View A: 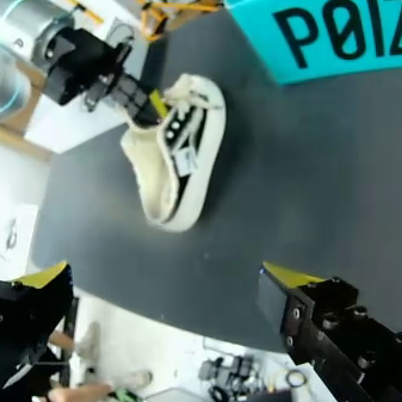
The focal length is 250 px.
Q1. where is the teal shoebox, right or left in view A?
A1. Right

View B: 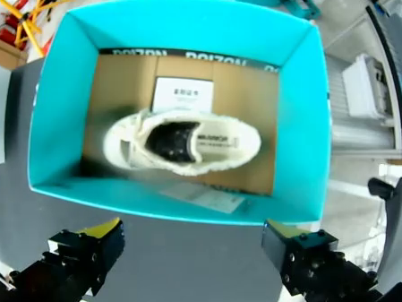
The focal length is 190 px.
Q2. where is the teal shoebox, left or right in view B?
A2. Left

